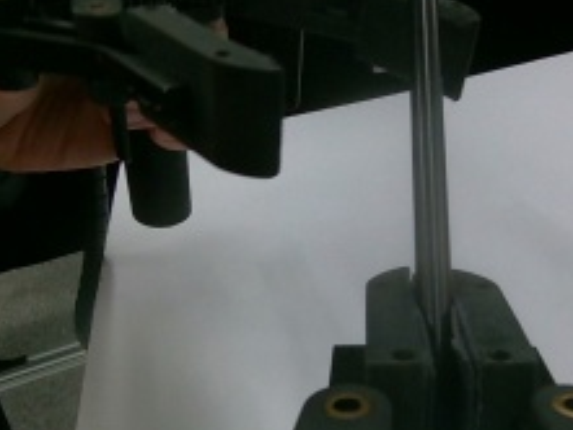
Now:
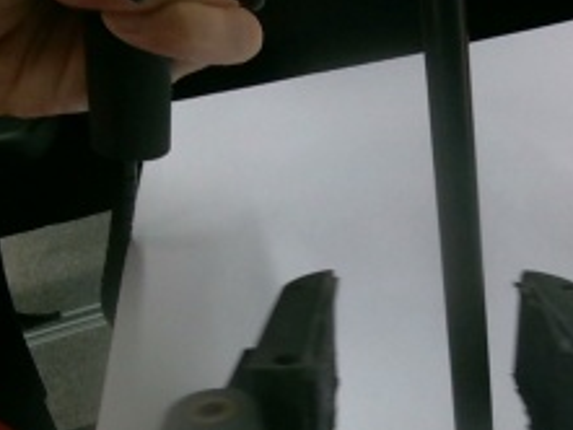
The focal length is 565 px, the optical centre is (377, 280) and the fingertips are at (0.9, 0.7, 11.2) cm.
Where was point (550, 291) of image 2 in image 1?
[463, 289]
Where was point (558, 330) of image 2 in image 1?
[456, 328]
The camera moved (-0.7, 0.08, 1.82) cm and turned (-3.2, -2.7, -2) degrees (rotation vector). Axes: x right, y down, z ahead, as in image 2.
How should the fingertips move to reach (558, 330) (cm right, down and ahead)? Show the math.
In image 1: (456, 328)
Lens distortion: small
Without the rotation = (456, 328) rotated by (3.2, 2.7, 2) degrees = (482, 300)
Shift in x = 482 - 558 = -76 px
Pixels from centre = 482 - 377 = 105 px
Depth = (focal length * move right - pixels from centre * move ahead) / shift = (565 * (-0.7) - 105 * 1.82) / (-76) = (-395.5 - 191.1) / (-76) = -586.6 / (-76) = 7.7 cm
Right of the camera = (x - centre x) * depth / focal length = (558 - 377) * 7.7 / 565 = 2.5 cm
Down from the camera = (y - centre y) * depth / focal length = (330 - 280) * 7.7 / 565 = 0.7 cm
From the fingertips = (right, down, depth) - fingertips = (2.5, 0.7, 7.7) - (0.9, 0.7, 11.2) = (1.6, 0.0, -3.5) cm
Between the fingers? maybe
